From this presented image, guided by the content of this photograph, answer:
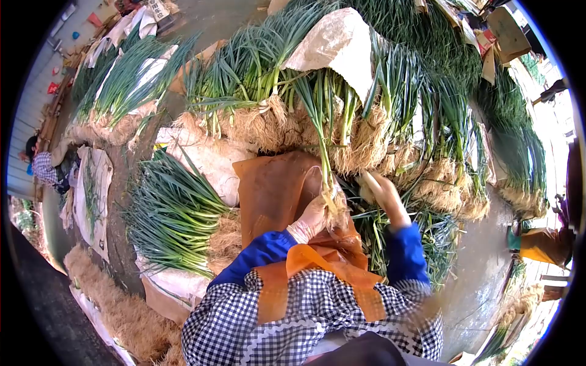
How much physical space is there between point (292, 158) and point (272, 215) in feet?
0.58

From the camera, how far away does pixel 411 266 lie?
356mm

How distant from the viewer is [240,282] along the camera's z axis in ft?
1.11

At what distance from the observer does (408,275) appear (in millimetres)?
354

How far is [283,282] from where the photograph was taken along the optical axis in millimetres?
283

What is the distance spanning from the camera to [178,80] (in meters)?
1.05

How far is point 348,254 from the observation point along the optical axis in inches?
19.44

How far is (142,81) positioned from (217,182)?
1161mm

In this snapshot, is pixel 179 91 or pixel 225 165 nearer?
pixel 225 165

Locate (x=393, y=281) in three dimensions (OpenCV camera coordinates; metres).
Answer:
(0.249, 0.243, 0.382)

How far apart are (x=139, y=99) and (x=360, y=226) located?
166.8 centimetres

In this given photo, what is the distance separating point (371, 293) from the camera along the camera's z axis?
25.6cm

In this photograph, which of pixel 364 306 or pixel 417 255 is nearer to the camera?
pixel 364 306

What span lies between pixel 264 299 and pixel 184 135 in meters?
1.04

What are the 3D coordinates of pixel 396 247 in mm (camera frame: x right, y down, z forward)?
(250, 153, 396)

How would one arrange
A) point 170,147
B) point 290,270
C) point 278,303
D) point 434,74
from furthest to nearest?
point 170,147 → point 434,74 → point 290,270 → point 278,303

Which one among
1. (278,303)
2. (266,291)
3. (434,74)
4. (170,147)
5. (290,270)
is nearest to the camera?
(278,303)

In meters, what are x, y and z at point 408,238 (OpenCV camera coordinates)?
(0.272, 0.128, 0.379)

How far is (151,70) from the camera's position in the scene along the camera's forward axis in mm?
926

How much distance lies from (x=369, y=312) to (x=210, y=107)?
3.166 ft

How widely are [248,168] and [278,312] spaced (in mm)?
460

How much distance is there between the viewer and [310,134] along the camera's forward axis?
0.56m

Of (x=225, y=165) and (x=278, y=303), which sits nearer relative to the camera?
(x=278, y=303)
